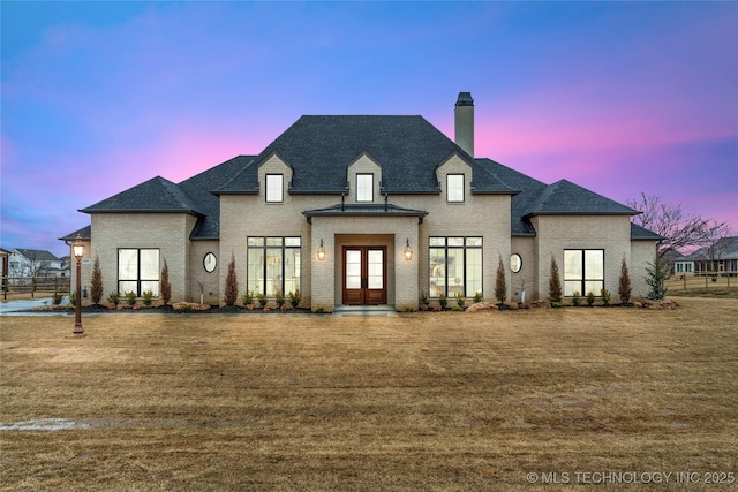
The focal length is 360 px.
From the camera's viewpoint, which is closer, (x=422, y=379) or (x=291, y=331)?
(x=422, y=379)

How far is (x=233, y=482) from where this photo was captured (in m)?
4.09

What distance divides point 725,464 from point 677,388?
2.99 metres

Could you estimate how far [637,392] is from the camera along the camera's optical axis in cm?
688

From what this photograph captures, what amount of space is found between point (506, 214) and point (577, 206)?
387 centimetres

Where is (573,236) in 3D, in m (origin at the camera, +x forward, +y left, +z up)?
(18.44, -10.49, 0.47)

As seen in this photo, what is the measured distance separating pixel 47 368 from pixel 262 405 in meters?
5.89

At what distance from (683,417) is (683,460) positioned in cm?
164

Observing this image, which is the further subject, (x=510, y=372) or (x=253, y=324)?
(x=253, y=324)

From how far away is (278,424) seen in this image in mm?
5602

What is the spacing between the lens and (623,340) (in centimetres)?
1084

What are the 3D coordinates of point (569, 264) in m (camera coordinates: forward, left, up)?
(18.45, -10.26, -0.95)

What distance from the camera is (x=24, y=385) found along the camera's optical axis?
23.8ft

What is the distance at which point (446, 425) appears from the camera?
556cm

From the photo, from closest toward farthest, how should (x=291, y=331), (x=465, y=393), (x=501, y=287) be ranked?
(x=465, y=393)
(x=291, y=331)
(x=501, y=287)

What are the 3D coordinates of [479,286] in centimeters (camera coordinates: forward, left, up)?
(1786, -547, -200)

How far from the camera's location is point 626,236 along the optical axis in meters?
18.4

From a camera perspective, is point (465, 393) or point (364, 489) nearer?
point (364, 489)

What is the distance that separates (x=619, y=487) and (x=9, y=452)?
763 centimetres

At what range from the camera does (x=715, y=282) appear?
3206 cm

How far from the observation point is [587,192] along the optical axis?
19.3 m

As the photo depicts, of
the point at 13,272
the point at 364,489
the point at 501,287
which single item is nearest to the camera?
the point at 364,489

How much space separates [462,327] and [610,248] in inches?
431
